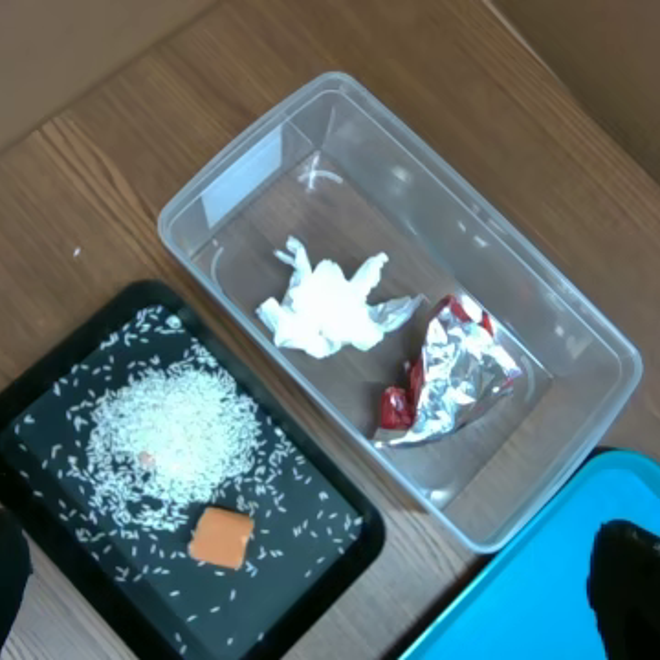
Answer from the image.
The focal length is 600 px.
Input: How far do the fingertips need to slide left or right to match up with the black tray at pixel (11,450)?
Output: left by 22.5 centimeters
Input: What depth would a depth sensor at the camera report for the black tray at pixel (11,450)?
Output: 44.9 centimeters
